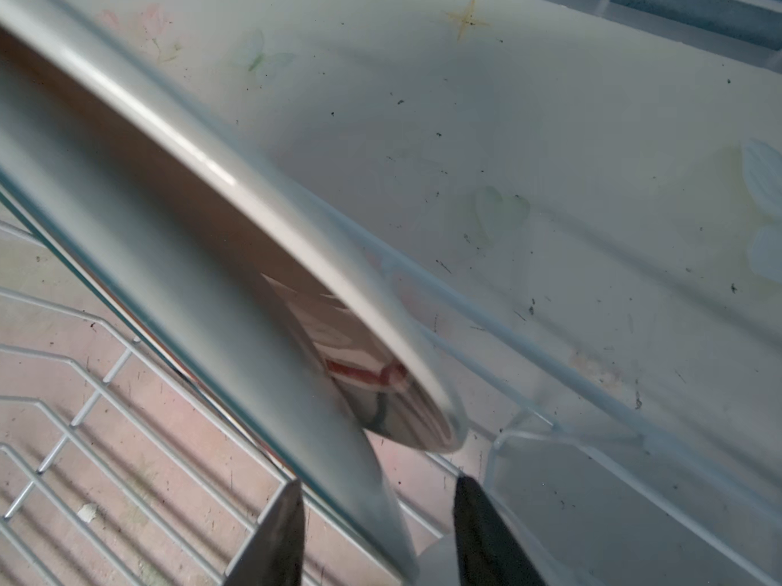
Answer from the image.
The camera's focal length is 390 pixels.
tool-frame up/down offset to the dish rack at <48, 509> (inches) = 5 down
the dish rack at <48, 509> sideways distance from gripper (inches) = 7 to the left
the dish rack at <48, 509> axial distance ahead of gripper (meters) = 0.08
